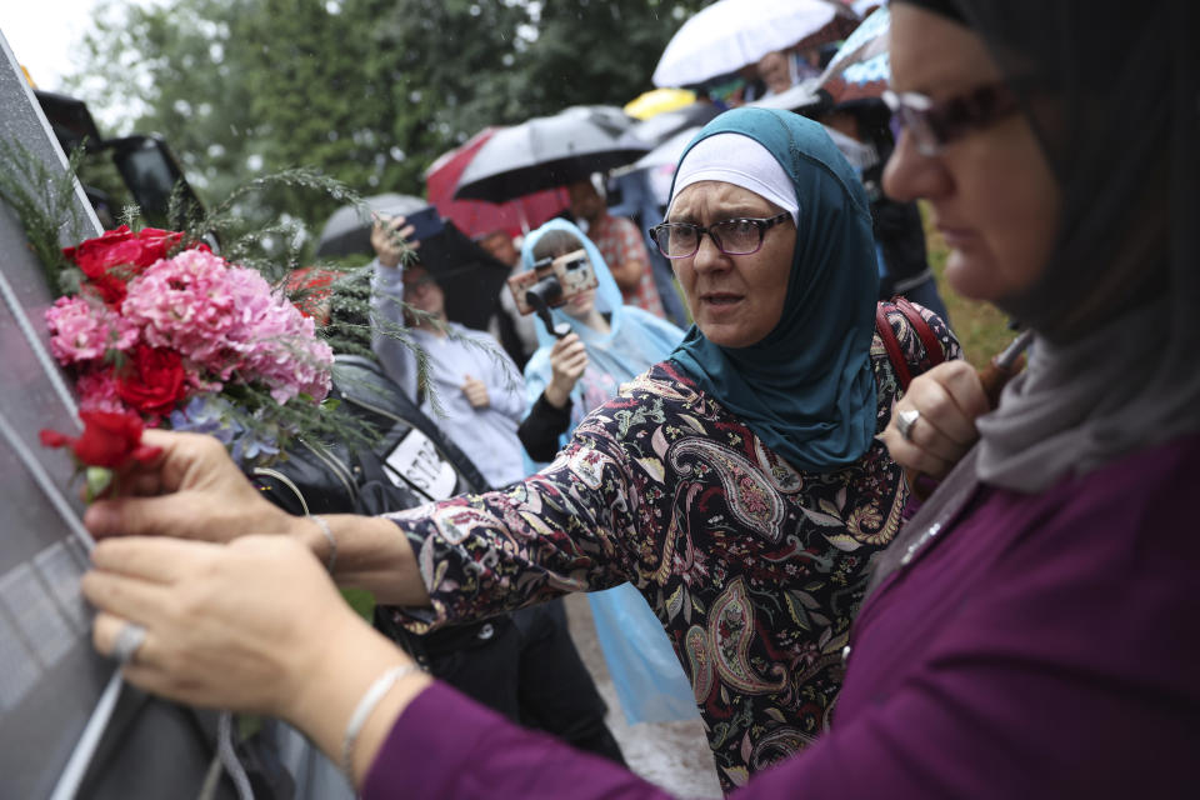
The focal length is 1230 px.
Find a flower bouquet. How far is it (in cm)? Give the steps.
Pixel: (183, 348)
Edges: (55, 303), (323, 398)
Span in pixels = √((323 − 55)² + (398 − 303)²) = 284 px
Real span ≈ 27.0 cm
Distance = focal length × real span / span in pixels = 1230 × 27.0 / 284 = 116.9 cm
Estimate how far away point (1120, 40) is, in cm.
93.7
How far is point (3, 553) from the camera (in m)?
1.002
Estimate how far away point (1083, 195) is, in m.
0.959
